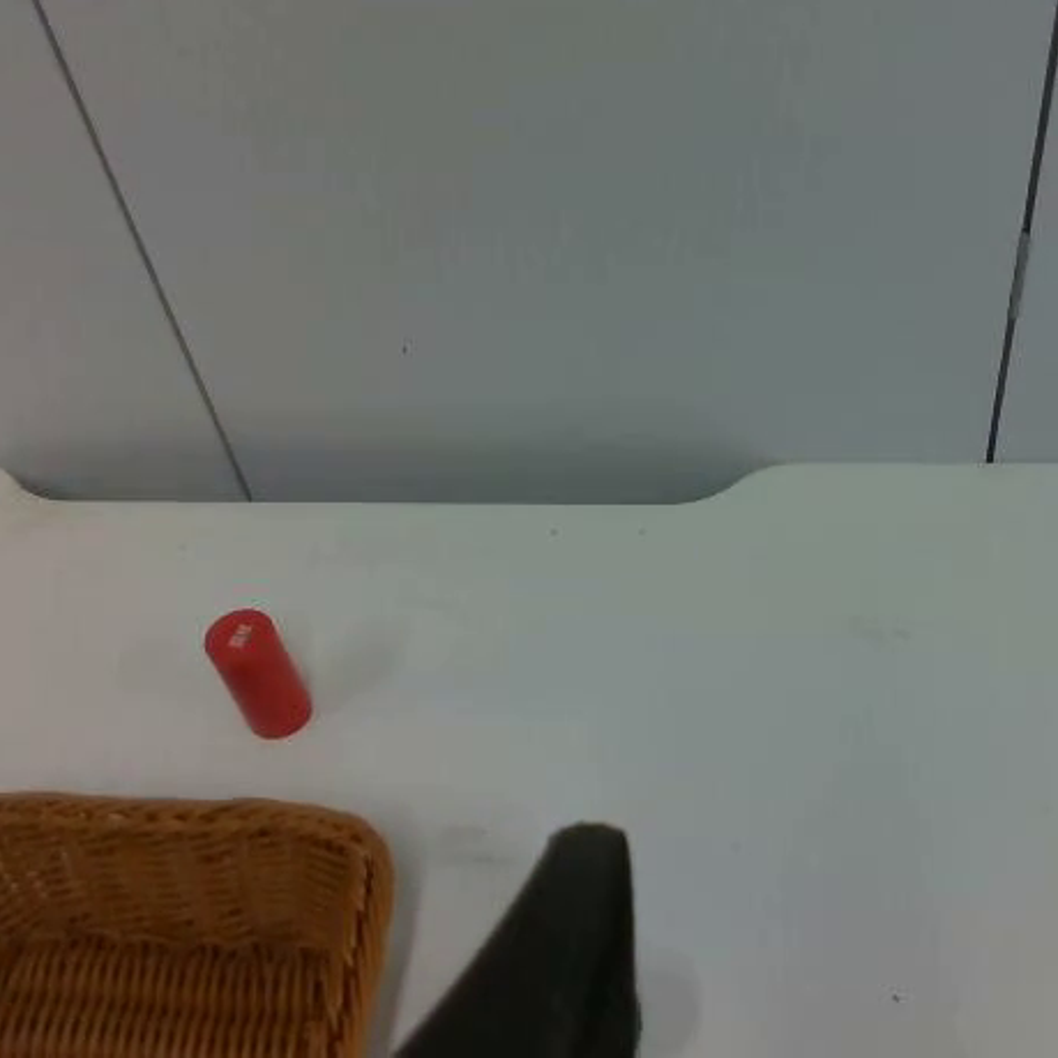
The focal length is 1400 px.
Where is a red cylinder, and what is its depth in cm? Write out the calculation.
Pixel: (245, 648)
Edges: (230, 688), (289, 658)
Size in pixels = √((289 - 230)² + (688 - 658)²) = 66 px
True size ≈ 2.6 cm
Distance = focal length × true size / size in pixels = 1400 × 2.6 / 66 = 55.2 cm
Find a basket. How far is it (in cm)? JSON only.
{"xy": [127, 930], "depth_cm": 55.4}
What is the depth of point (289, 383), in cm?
69.7
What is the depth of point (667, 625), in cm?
65.3
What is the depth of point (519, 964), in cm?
9.0
